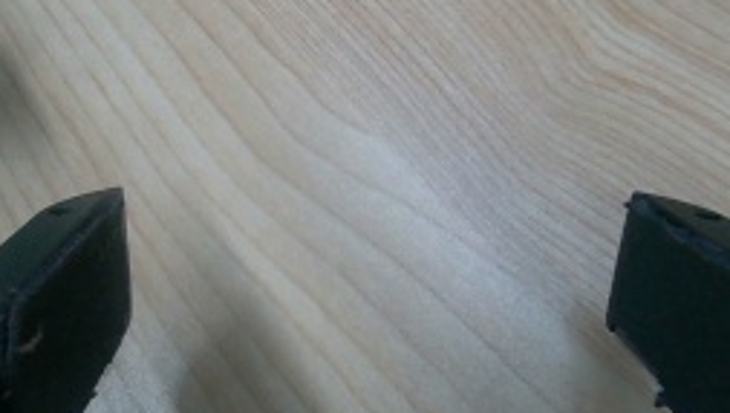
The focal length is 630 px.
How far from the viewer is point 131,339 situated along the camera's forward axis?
0.113 m

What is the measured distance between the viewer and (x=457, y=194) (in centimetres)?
12.6

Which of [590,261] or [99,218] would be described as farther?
[590,261]

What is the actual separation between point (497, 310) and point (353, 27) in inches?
3.01

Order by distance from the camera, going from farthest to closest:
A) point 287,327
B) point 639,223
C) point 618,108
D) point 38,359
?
point 618,108 > point 287,327 > point 639,223 > point 38,359

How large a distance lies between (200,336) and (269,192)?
1.28 inches

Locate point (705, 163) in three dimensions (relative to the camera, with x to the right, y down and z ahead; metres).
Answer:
(0.065, -0.008, 0.127)

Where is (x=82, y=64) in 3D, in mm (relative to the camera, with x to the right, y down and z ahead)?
(-70, -35, 149)

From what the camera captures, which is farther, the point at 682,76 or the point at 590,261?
the point at 682,76

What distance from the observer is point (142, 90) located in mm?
144

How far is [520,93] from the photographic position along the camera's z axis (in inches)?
5.42

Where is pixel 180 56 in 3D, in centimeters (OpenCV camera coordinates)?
(-4.5, -3.7, 14.9)

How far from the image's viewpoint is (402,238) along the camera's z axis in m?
0.121

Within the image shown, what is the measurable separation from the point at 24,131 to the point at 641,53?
0.461 feet

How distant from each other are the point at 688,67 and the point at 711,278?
0.258 ft

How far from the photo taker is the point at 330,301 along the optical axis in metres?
0.115

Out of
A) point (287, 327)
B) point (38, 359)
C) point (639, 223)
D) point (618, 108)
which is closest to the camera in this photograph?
point (38, 359)

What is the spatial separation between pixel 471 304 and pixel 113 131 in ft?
0.285

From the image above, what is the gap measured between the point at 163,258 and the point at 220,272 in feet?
0.041

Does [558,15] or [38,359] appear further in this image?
[558,15]

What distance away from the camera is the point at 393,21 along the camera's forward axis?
0.495 feet

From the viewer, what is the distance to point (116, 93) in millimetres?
144

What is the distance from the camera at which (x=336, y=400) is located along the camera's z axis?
106 mm
